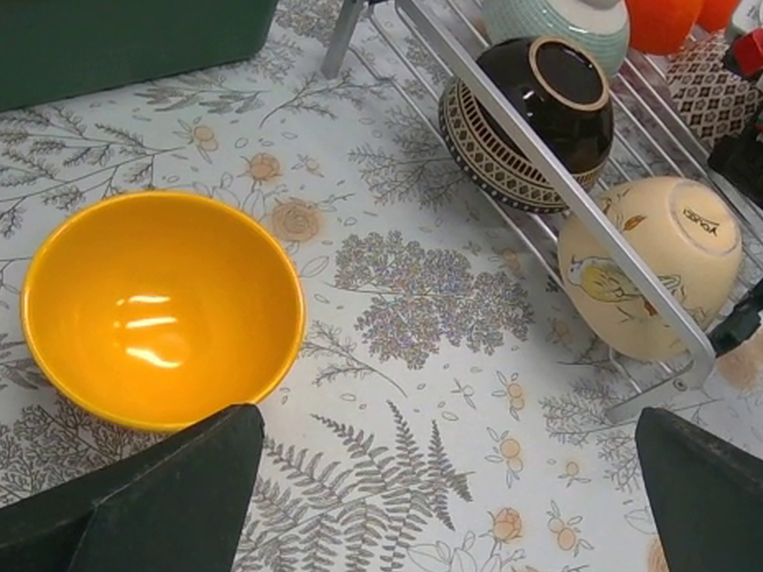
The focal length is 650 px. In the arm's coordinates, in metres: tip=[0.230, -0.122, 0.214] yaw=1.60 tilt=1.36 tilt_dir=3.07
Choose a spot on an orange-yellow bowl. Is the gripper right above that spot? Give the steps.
Orange-yellow bowl: pixel (165, 306)
Where the gripper would land: (280, 545)
Offset right in the picture ≈ -0.072 m
Offset up in the picture ≈ 0.102 m
Picture right, in the arm's axes = (cos(yaw), sin(yaw)) = (cos(1.60), sin(1.60)) = (-0.029, 1.000)
Picture up, in the arm's axes = (-sin(yaw), cos(yaw)) = (-1.000, -0.029)
Move = offset right · picture right + offset up · picture up = -0.072 · (-0.029, 1.000) + 0.102 · (-1.000, -0.029) = (-0.100, -0.075) m
New position = tip + move = (0.230, -0.122) + (-0.100, -0.075) = (0.130, -0.197) m
Length of the move = √((-0.100)² + (-0.075)²) = 0.125 m
Lined up (within 0.02 m)? 0.125 ≥ 0.02, so no
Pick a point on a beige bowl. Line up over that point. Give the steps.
Beige bowl: pixel (673, 219)
Where the gripper would land: (280, 545)
Offset right in the picture ≈ 0.164 m
Offset up in the picture ≈ 0.163 m
Picture right, in the arm's axes = (cos(yaw), sin(yaw)) = (cos(1.60), sin(1.60)) = (-0.029, 1.000)
Picture up, in the arm's axes = (-sin(yaw), cos(yaw)) = (-1.000, -0.029)
Move = offset right · picture right + offset up · picture up = 0.164 · (-0.029, 1.000) + 0.163 · (-1.000, -0.029) = (-0.168, 0.159) m
New position = tip + move = (0.230, -0.122) + (-0.168, 0.159) = (0.062, 0.037) m
Length of the move = √((-0.168)² + 0.159²) = 0.231 m
Lined up already (within 0.02 m)? 0.231 ≥ 0.02, so no
